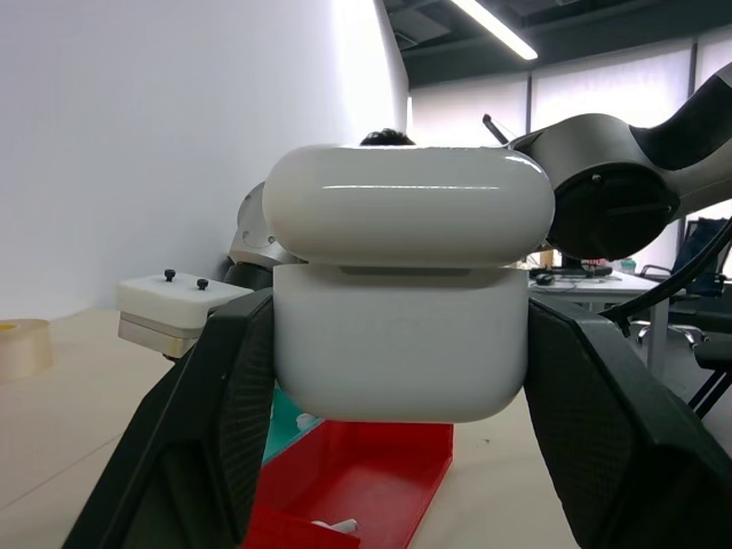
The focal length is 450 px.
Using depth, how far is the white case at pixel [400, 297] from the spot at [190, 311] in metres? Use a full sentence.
The real-world distance between the white case at pixel [400, 297] and the spot at [190, 311] is approximately 0.129 m.

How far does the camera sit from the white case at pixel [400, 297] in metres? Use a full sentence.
In this image, the depth of the white case at pixel [400, 297] is roughly 0.085 m.

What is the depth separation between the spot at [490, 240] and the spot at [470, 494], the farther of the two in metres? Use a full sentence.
Relative to the camera, the spot at [470, 494] is deeper than the spot at [490, 240] by 0.213 m.

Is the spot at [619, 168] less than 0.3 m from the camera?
yes

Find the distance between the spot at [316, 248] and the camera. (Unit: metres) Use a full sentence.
Looking through the camera, the spot at [316, 248] is about 0.080 m away.

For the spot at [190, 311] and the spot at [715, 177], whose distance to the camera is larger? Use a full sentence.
Depth comparison of the spot at [190, 311] and the spot at [715, 177]: the farther is the spot at [715, 177].

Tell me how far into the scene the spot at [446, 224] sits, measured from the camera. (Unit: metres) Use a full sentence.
Seen from the camera, the spot at [446, 224] lies at a depth of 0.076 m.

